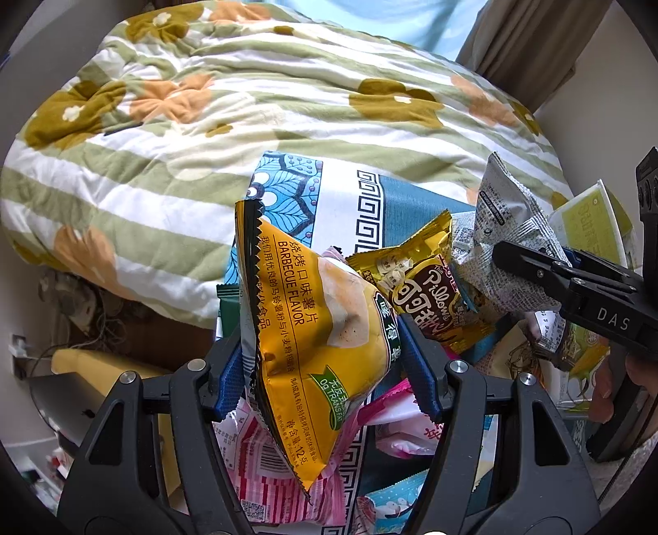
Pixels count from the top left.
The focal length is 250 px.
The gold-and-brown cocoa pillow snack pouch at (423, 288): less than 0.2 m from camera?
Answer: Yes
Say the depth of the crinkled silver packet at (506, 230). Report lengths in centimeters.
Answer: The crinkled silver packet at (506, 230) is at a depth of 12.3 cm.
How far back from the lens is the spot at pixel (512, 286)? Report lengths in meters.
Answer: From where the picture was taken, the spot at pixel (512, 286) is about 0.120 m away.
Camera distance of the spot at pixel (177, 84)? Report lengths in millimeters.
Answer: The distance between the lens and the spot at pixel (177, 84) is 509 mm.
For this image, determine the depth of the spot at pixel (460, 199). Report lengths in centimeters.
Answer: The spot at pixel (460, 199) appears at a camera distance of 47.2 cm.
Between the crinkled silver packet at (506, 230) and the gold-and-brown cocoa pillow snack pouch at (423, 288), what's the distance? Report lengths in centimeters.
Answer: A string stretched from the crinkled silver packet at (506, 230) to the gold-and-brown cocoa pillow snack pouch at (423, 288) would measure 6.4 cm.
